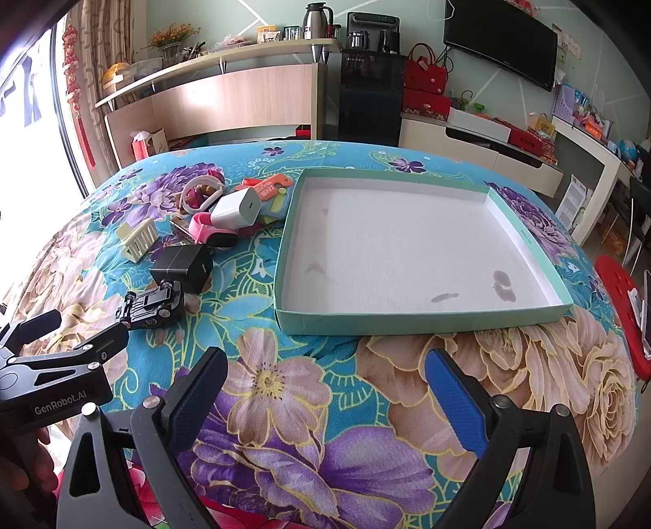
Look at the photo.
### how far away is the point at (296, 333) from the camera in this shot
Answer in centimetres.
17.9 cm

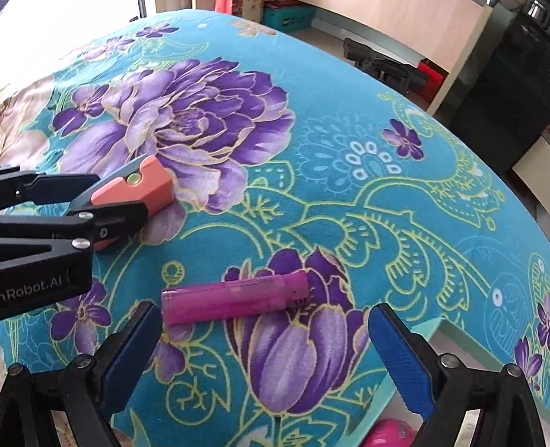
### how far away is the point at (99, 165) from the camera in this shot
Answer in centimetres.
17.0 cm

